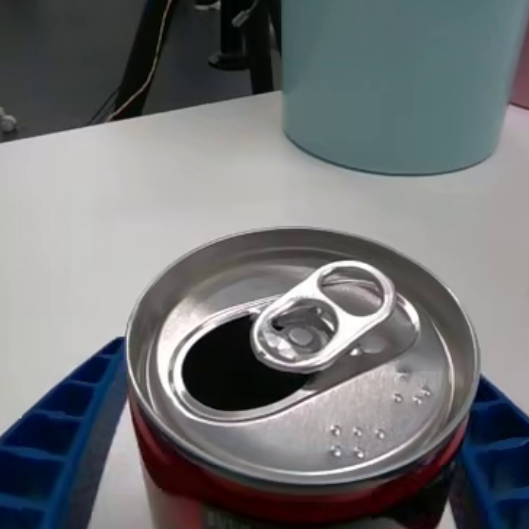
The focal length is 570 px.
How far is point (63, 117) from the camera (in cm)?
252.5
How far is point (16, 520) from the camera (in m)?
0.087
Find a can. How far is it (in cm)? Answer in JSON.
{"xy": [299, 439], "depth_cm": 7.3}
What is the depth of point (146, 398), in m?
0.078
